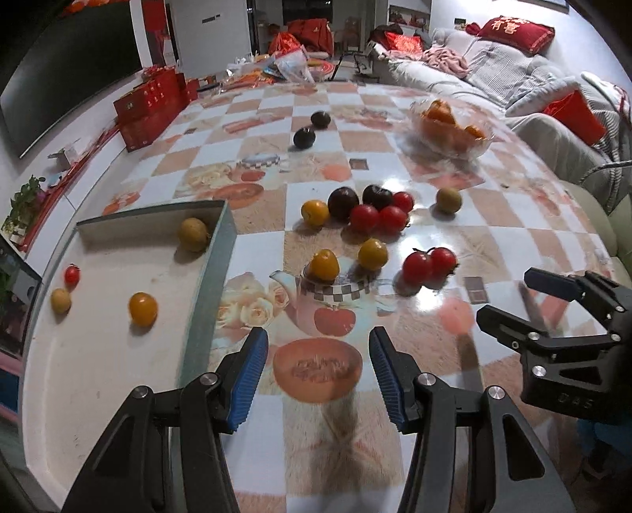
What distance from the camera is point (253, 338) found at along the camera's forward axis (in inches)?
4.12

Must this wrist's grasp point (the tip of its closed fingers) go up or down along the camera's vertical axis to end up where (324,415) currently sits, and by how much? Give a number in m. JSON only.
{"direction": "down", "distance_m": 0.048}

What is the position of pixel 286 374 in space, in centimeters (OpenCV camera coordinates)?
(-1.9, 6.2, 13.5)

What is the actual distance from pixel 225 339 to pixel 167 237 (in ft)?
0.379

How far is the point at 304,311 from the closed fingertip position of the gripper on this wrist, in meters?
0.029

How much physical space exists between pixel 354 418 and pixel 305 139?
11.10 inches

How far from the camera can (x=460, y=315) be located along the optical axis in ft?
0.500

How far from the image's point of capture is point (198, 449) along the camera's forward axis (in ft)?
0.147

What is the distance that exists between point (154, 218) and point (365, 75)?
3.223m

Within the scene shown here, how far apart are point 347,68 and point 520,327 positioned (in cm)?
328.6

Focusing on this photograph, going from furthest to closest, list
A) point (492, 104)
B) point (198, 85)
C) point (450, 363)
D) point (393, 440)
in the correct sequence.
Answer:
point (198, 85) > point (492, 104) > point (450, 363) > point (393, 440)

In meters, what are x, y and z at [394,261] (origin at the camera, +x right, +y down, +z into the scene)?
(0.058, -0.006, 0.179)

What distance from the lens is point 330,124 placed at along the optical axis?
1.034ft

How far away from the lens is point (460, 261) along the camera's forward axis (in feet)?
0.584

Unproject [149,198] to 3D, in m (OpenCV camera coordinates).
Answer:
(-0.204, -0.087, 0.233)

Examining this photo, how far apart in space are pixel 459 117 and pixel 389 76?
208.7 centimetres

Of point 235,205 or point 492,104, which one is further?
point 492,104

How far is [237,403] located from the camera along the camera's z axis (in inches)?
2.74

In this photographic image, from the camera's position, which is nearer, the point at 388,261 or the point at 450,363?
the point at 450,363

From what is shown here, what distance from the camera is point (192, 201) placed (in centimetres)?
17.0

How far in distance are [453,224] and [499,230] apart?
59 mm

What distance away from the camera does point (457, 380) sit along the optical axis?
0.417 ft

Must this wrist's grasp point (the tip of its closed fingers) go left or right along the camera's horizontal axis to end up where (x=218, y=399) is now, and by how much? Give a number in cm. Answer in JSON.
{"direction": "left", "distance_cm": 3.4}

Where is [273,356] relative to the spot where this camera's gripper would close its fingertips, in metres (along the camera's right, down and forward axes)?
(-0.027, 0.018, 0.010)

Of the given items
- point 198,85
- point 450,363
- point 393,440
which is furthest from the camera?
point 198,85

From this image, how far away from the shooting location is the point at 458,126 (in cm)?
28.3
